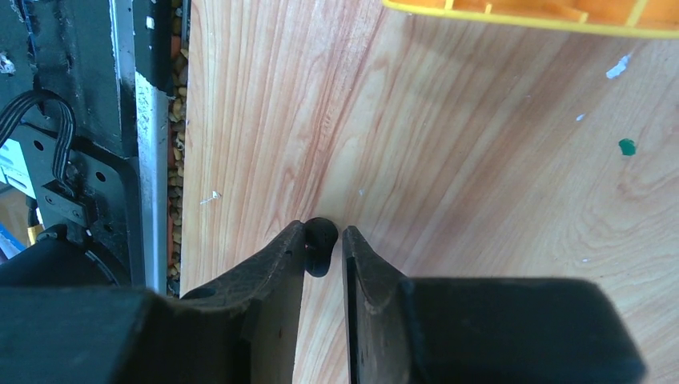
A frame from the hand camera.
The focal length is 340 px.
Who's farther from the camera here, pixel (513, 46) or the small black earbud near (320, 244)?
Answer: The small black earbud near (320, 244)
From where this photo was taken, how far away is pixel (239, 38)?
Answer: Approx. 12.7 cm
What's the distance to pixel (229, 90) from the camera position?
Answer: Approx. 13.9 cm
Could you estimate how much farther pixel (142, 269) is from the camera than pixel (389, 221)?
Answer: Approx. 8.2 cm
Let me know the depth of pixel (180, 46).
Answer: Approx. 14.3 cm
